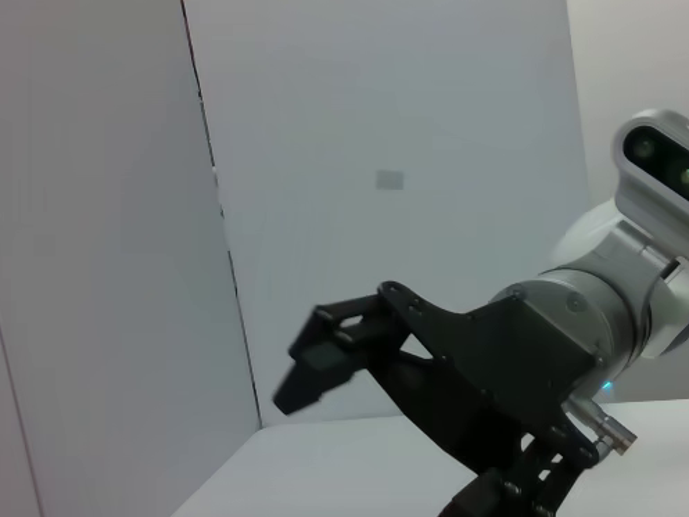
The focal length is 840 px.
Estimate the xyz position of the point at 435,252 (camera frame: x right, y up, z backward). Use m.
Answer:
(0.101, 0.006, -0.930)

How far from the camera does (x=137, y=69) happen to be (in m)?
0.841

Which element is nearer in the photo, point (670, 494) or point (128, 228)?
point (670, 494)

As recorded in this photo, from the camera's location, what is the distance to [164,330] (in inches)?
32.32

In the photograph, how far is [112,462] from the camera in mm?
712

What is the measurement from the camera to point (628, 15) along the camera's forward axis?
5.278ft

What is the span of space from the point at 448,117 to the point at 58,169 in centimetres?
40.9

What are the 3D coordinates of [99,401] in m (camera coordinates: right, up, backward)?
(-0.205, -0.120, -0.705)

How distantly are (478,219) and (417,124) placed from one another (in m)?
0.122

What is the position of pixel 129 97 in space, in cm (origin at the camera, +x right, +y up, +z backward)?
(-20.7, 15.5, -82.0)

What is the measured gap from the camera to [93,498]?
26.74 inches

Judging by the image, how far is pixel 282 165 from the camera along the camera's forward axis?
95.7 centimetres

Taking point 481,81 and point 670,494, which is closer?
point 670,494

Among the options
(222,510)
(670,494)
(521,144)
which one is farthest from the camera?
(521,144)

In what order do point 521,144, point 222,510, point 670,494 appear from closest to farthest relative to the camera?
point 670,494 < point 222,510 < point 521,144

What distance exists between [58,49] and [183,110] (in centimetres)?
21.1

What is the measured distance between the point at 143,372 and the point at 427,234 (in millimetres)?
342

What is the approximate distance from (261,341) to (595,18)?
101.2cm

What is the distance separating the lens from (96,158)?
750 mm

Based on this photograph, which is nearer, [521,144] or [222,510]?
[222,510]

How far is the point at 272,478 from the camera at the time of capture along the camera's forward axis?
0.833 meters

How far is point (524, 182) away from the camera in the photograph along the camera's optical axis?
89.5 cm

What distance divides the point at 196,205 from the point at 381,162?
209mm
